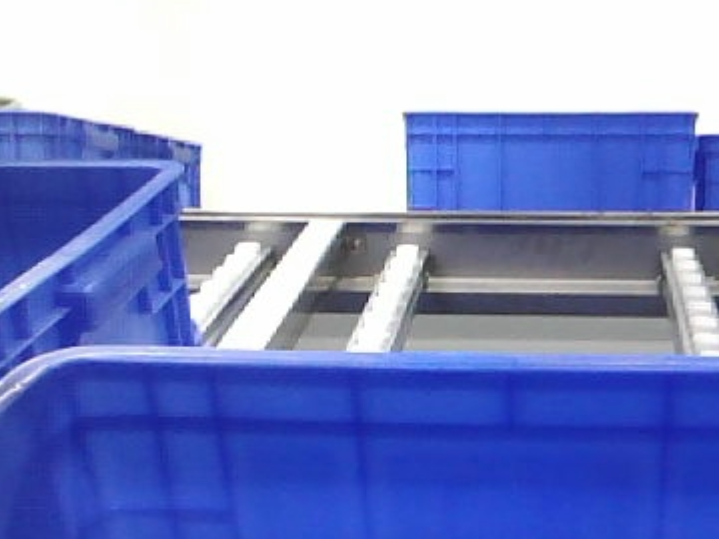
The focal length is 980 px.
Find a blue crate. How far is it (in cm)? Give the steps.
Pixel: (473, 163)
Endpoints: (407, 161), (691, 161)
Size in the image = 691 − 407 = 284 px
Physical size ≈ 42.7 cm
Depth = focal length × physical size ÷ size in the image = 980 × 42.7 ÷ 284 = 147.3 cm
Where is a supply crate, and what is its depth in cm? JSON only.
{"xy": [99, 279], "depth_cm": 59.2}
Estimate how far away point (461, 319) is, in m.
1.125
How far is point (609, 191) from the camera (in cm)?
149.1
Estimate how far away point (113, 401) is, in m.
0.449
